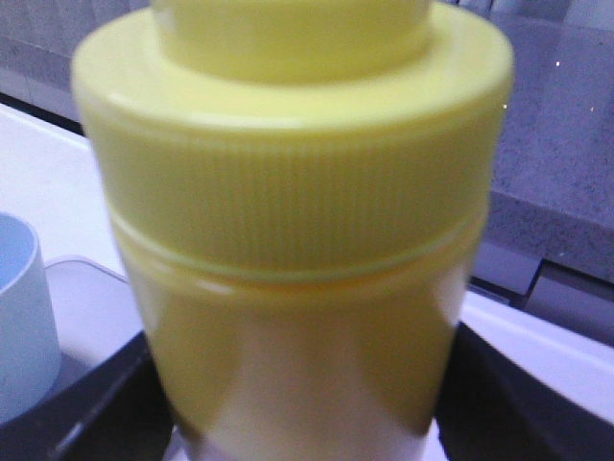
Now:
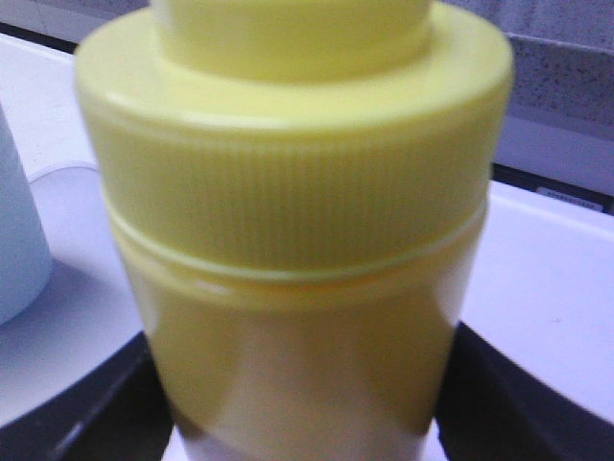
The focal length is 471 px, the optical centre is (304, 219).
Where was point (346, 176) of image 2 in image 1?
moved
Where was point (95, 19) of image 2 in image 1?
hidden
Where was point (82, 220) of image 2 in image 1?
[84, 314]
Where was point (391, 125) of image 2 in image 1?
moved
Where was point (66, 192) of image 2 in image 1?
[68, 285]
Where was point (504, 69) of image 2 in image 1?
on the gripper
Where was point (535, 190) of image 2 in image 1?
hidden
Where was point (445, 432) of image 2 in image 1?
on the gripper
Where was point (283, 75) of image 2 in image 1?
moved
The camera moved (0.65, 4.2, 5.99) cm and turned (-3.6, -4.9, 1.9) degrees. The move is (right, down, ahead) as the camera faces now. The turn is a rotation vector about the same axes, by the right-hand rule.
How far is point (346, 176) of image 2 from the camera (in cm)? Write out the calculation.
Match in image 1: it moved, so can't triangulate
Depth by eye ≈ 5.1 cm
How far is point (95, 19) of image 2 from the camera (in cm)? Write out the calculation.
Match in image 1: hidden, so can't triangulate
Depth by eye ≈ 47.7 cm
